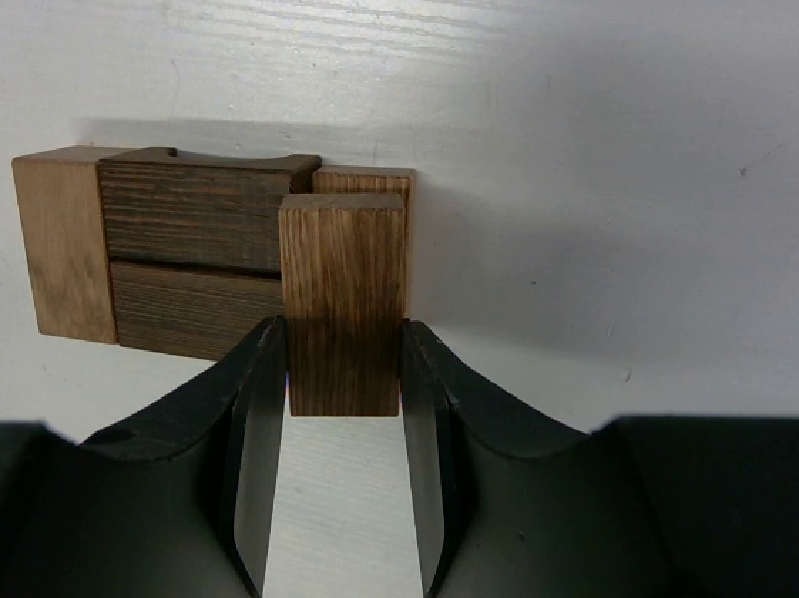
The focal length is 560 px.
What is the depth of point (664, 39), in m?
0.14
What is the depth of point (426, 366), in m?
0.11
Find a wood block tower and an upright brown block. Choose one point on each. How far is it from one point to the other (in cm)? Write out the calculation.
Wood block tower: pixel (184, 256), depth ≈ 16.4 cm
Upright brown block: pixel (345, 286), depth ≈ 14.0 cm
Offset in the image plane ≈ 4.7 cm
Depth offset = 16.4 − 14.0 = 2.4 cm
Distance = √(offset in the image plane² + depth offset²) = √(4.7² + 2.4²) = 5.3 cm
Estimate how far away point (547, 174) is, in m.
0.16
